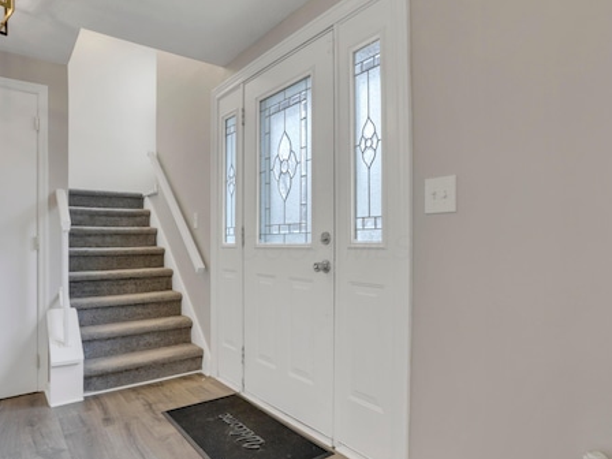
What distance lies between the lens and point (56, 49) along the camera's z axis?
2705mm

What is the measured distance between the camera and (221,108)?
9.69 feet

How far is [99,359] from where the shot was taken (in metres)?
2.84

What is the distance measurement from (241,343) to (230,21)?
1975mm

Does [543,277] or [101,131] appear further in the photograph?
[101,131]

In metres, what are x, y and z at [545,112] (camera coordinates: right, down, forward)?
(0.74, -0.36, 1.20)

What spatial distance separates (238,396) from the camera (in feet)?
8.51

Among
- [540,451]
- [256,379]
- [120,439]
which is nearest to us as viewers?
[540,451]

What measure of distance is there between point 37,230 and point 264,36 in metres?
1.97

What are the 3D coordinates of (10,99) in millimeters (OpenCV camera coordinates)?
(-1906, -837, 2723)

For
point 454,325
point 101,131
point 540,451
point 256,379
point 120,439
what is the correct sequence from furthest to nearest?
point 101,131
point 256,379
point 120,439
point 454,325
point 540,451

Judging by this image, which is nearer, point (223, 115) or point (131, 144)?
point (223, 115)

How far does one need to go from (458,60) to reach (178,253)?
2.87 metres

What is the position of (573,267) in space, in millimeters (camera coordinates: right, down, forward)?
(784, 111, 1128)

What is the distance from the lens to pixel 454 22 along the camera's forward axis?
1.46 m

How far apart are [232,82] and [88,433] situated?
7.48ft

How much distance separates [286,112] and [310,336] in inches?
50.1

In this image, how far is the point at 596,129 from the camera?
43.1 inches

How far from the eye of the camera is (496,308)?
130cm

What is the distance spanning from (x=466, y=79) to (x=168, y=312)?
9.47 feet

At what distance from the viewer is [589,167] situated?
43.5 inches

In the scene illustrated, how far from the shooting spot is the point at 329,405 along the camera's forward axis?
6.44 feet

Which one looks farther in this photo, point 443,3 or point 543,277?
point 443,3
